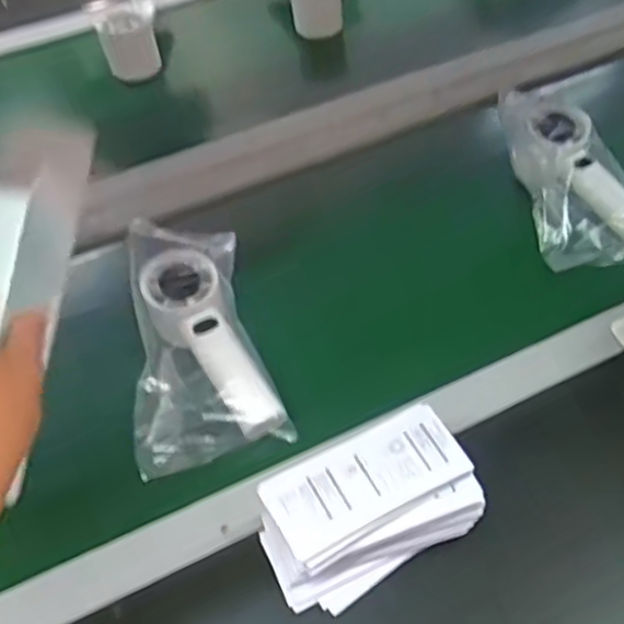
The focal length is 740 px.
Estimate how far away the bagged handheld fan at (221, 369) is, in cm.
55.7
